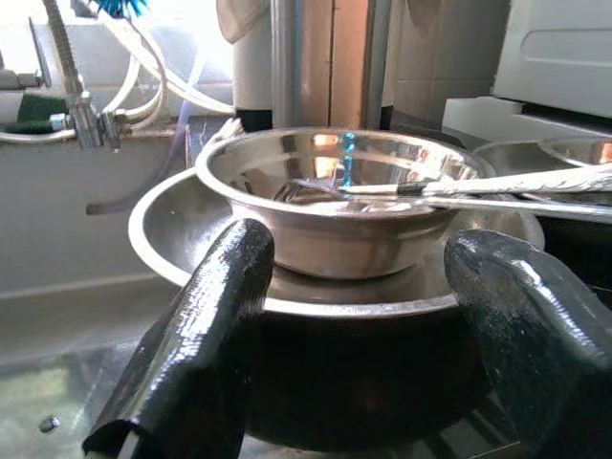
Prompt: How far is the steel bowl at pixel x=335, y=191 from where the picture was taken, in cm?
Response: ~21.2 cm.

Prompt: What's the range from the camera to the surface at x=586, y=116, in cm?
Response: ~43.0 cm.

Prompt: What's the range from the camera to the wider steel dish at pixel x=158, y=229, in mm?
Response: ~176 mm.

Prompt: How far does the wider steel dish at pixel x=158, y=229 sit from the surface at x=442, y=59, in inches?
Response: ~24.3 in.

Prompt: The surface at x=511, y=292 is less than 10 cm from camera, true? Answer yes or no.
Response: Yes.

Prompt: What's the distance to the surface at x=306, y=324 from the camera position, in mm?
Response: ~114 mm.

